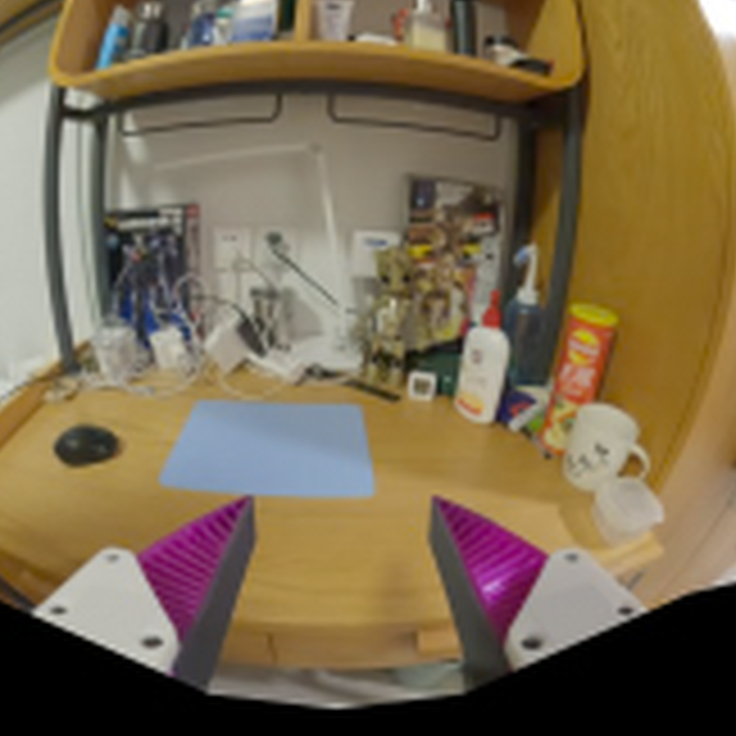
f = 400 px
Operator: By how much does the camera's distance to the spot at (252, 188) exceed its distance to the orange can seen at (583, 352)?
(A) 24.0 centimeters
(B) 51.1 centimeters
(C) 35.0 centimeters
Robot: A
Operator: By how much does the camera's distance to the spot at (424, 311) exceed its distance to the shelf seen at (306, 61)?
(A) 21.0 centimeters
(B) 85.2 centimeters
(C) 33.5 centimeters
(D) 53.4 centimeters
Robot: C
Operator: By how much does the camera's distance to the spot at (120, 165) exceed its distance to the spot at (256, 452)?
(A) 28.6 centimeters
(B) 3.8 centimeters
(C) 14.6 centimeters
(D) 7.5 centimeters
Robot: C
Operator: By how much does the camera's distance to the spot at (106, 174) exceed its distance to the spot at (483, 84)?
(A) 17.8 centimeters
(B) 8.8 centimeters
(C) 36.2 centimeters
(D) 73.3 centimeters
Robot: A
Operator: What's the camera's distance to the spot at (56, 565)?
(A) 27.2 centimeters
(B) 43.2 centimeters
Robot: A
